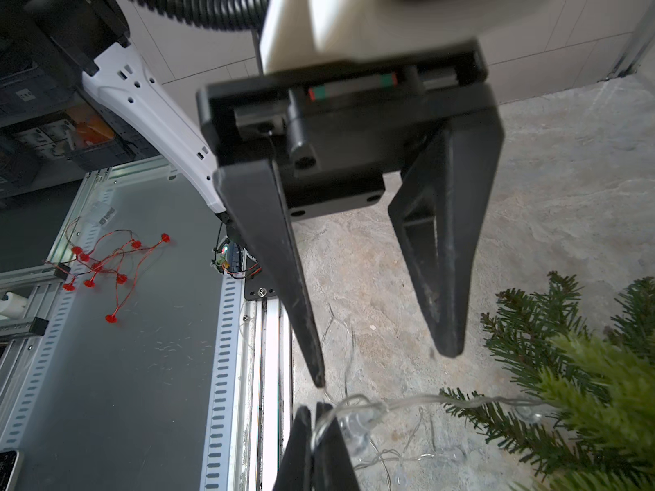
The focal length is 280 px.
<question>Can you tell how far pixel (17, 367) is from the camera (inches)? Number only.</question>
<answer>19.3</answer>
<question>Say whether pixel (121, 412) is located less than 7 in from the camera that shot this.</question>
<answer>No.</answer>
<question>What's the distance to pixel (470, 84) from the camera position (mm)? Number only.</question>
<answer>96</answer>
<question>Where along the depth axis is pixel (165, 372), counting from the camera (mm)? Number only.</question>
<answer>443</answer>
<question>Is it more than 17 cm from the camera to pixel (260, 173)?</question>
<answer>No.</answer>
